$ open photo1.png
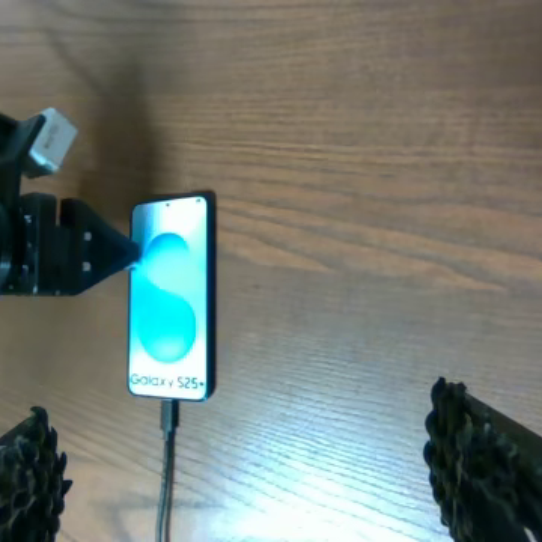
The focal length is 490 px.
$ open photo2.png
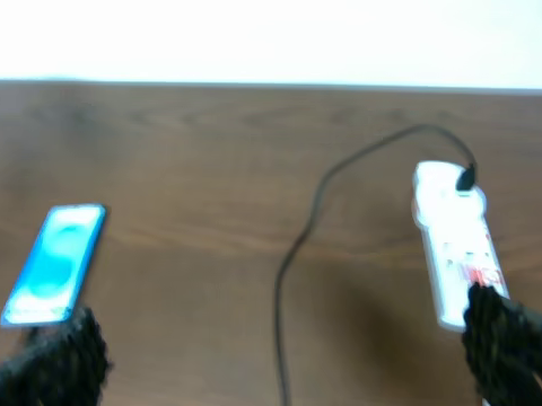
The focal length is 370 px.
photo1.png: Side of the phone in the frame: left.
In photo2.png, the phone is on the left.
